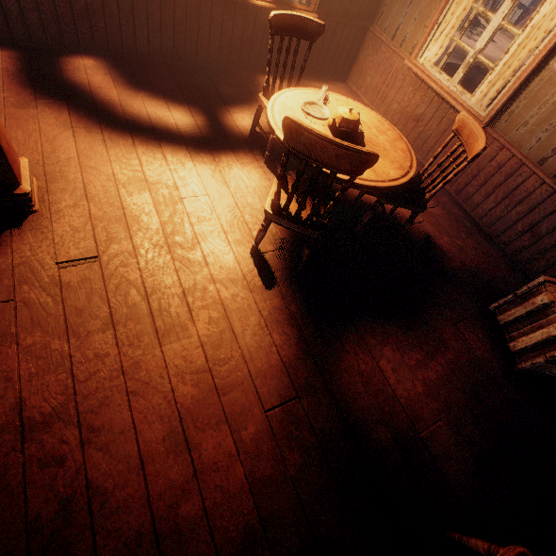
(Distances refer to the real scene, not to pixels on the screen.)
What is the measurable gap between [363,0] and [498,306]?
4753mm

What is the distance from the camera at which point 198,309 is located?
7.24 ft

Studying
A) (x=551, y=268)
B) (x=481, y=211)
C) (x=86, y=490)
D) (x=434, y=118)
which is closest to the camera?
(x=86, y=490)

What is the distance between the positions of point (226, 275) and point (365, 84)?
4.62 meters

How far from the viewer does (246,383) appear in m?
2.01

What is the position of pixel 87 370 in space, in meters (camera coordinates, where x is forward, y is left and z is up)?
(1.80, 1.13, -0.55)

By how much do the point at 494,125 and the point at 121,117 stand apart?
169 inches

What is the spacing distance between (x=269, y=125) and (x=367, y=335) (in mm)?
1867

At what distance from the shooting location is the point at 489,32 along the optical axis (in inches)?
137

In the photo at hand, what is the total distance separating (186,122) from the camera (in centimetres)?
341

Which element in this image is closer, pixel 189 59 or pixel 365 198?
pixel 365 198

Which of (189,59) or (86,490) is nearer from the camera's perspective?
(86,490)

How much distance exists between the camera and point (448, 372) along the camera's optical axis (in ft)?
8.24

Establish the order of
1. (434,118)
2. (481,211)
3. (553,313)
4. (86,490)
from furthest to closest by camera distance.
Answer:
(434,118) > (481,211) > (553,313) > (86,490)

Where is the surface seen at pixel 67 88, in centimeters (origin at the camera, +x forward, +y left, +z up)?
(317, 221, 199)

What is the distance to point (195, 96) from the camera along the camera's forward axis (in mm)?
3771

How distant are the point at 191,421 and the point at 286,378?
66cm

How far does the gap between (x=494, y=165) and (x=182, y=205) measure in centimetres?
373

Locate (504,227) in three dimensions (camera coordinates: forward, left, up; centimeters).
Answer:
(373, -283, 63)

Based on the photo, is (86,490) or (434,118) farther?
(434,118)

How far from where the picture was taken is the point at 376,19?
15.4 feet

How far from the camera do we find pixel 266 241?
2757 millimetres

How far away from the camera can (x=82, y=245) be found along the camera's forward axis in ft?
7.22
